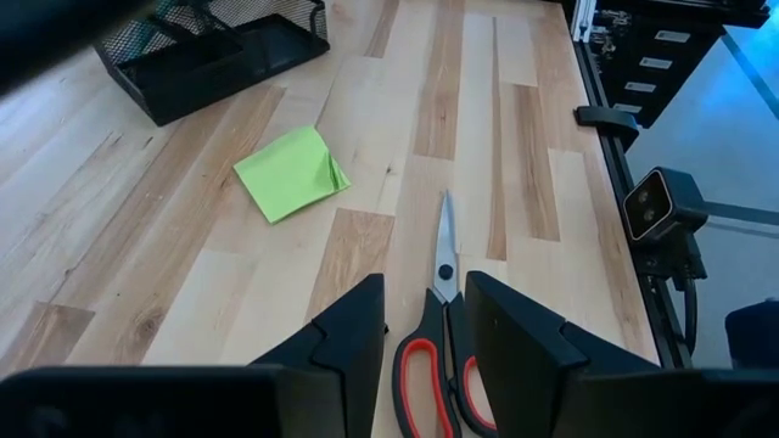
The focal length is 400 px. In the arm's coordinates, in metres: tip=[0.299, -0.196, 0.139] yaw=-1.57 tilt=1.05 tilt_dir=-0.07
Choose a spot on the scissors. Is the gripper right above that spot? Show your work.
Scissors: pixel (444, 303)
Where the gripper would land: (379, 424)
Error right in the picture ≈ 0.041 m
Error up in the picture ≈ 0.074 m
Picture right, in the arm's axes = (cos(yaw), sin(yaw)) = (cos(-1.57), sin(-1.57)) = (0.001, -1.000)
Picture up, in the arm's axes = (-sin(yaw), cos(yaw)) = (1.000, 0.001)
Move = error right × picture right + error up × picture up = 0.041 × (0.001, -1.000) + 0.074 × (1.000, 0.001) = (0.074, -0.041) m
New position = tip + move = (0.299, -0.196) + (0.074, -0.041) = (0.373, -0.237) m
Distance to move = √(0.074² + (-0.041)²) = 0.085 m
Lined up (within 0.02 m)? 0.085 ≥ 0.02, so no
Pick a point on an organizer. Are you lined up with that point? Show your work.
Organizer: pixel (203, 48)
Where the gripper would land: (379, 424)
Error right in the picture ≈ -0.201 m
Error up in the picture ≈ 0.356 m
Picture right, in the arm's axes = (cos(yaw), sin(yaw)) = (cos(-1.57), sin(-1.57)) = (0.001, -1.000)
Picture up, in the arm's axes = (-sin(yaw), cos(yaw)) = (1.000, 0.001)
Move = error right × picture right + error up × picture up = -0.201 × (0.001, -1.000) + 0.356 × (1.000, 0.001) = (0.356, 0.201) m
New position = tip + move = (0.299, -0.196) + (0.356, 0.201) = (0.655, 0.005) m
Distance to move = √(0.356² + 0.201²) = 0.409 m
Lined up (within 0.02 m)? 0.409 ≥ 0.02, so no
